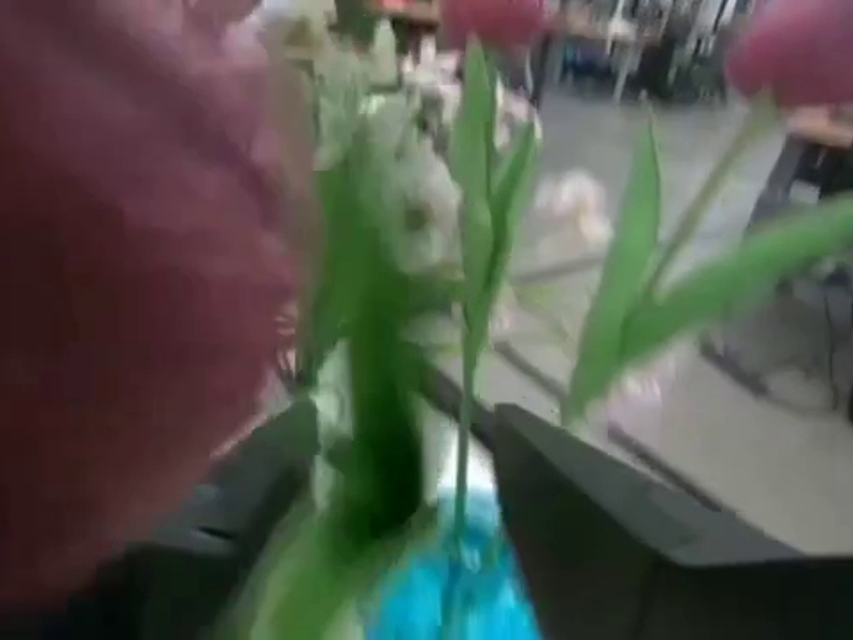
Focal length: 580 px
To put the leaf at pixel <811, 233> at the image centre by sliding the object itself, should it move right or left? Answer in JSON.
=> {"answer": "left"}
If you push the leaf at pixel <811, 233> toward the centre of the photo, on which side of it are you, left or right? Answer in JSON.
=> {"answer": "right"}
